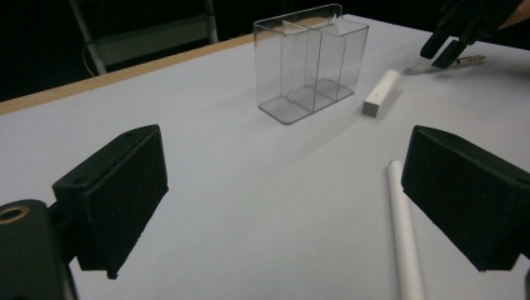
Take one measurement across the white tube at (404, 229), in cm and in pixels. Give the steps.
Physical size ≈ 1.3 cm
Endpoints: (393, 231), (413, 229)
Size in the image = √((413 - 393)² + (231 - 229)²) = 20 px
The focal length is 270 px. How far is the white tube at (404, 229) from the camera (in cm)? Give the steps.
Depth = focal length × physical size / size in the image = 270 × 1.3 / 20 = 17.6 cm
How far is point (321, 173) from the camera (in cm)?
25.3
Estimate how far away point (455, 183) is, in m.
0.08
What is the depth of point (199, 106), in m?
0.36
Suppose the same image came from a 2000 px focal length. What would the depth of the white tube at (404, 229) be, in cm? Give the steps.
Depth = focal length × physical size / size in the image = 2000 × 1.3 / 20 = 130.0 cm
